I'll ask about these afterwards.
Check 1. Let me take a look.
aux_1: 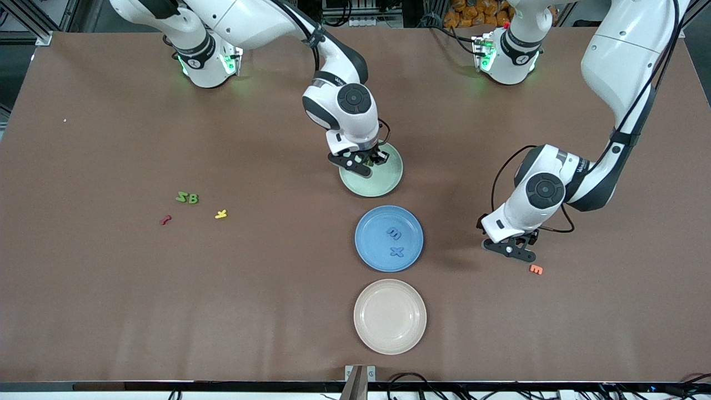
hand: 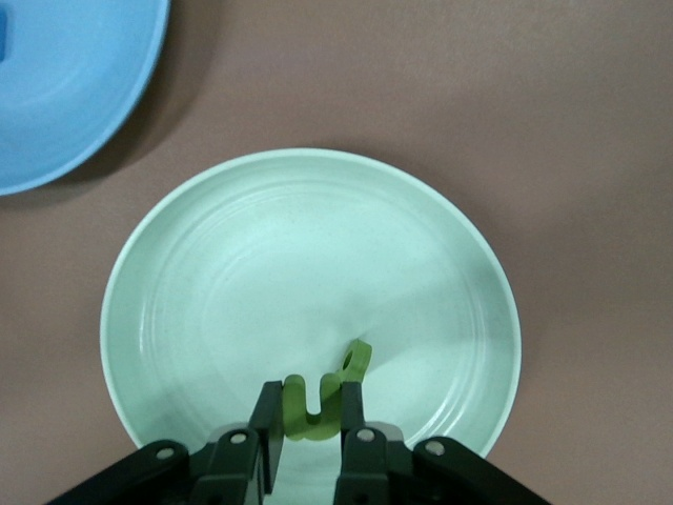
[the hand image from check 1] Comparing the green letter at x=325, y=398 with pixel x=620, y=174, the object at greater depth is pixel x=620, y=174.
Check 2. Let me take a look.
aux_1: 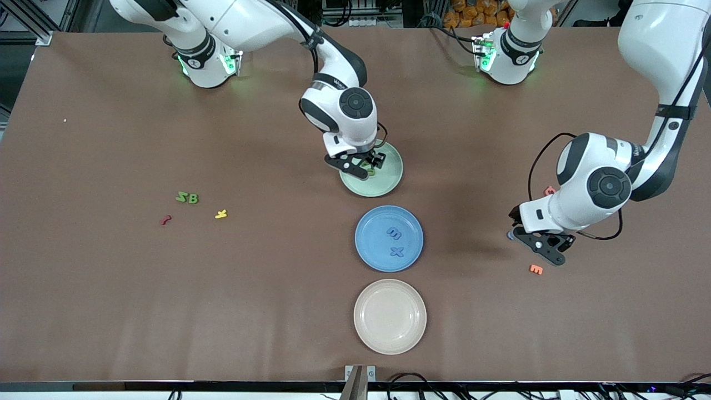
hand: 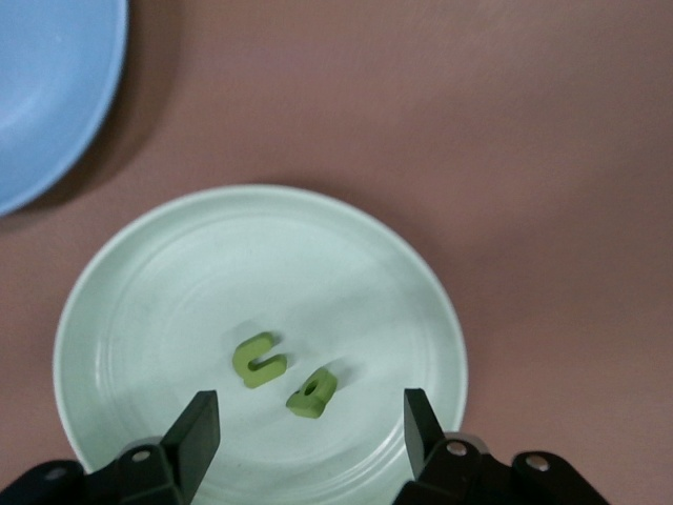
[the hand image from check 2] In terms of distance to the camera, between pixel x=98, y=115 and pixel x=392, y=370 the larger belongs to pixel x=392, y=370.
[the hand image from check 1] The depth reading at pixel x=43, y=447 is 24.1 centimeters.
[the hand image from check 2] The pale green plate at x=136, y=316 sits 20.7 centimeters from the camera.
